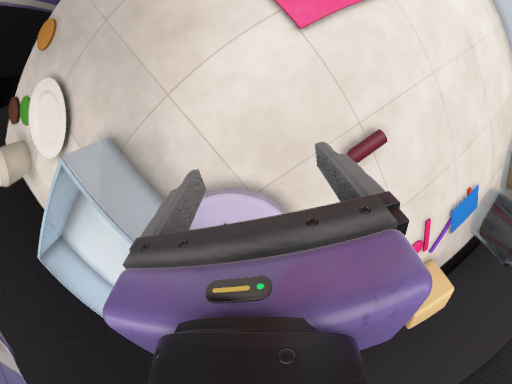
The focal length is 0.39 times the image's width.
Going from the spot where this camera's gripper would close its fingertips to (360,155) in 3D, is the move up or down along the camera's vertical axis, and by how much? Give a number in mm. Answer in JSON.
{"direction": "up", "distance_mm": 55}

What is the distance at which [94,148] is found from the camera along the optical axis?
334 mm

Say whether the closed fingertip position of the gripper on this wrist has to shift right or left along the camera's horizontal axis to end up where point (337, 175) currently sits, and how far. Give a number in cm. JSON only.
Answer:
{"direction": "right", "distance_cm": 5.2}

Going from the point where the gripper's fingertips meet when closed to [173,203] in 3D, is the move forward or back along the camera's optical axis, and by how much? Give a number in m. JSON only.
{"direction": "back", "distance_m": 0.051}

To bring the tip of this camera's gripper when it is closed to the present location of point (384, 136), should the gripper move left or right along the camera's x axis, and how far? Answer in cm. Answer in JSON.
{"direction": "right", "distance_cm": 28.1}

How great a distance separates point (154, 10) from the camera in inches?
10.48

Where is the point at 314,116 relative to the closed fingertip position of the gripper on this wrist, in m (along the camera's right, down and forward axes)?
(0.121, -0.135, 0.200)

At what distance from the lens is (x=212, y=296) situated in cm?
4.9

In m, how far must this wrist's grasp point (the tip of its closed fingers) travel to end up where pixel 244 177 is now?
0.26

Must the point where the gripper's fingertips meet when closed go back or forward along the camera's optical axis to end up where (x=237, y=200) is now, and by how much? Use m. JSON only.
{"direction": "forward", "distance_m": 0.236}

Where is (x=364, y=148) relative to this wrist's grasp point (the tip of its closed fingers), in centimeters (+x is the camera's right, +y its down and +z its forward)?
(23.2, -7.0, 19.5)

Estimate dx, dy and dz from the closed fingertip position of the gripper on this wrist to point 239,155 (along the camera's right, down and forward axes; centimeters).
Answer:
(-3.7, -5.5, 23.9)

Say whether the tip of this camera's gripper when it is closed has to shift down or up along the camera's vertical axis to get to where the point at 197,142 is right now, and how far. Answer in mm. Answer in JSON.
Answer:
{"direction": "up", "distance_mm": 84}

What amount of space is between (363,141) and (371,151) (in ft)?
0.09

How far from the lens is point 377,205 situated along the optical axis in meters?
0.07

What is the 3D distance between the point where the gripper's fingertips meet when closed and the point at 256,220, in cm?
11.3

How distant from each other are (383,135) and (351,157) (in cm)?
9.4

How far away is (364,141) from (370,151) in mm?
26

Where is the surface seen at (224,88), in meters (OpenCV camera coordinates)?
(-0.063, -0.208, 0.360)

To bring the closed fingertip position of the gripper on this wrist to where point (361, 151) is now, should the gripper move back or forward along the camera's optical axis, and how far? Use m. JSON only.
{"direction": "forward", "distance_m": 0.197}
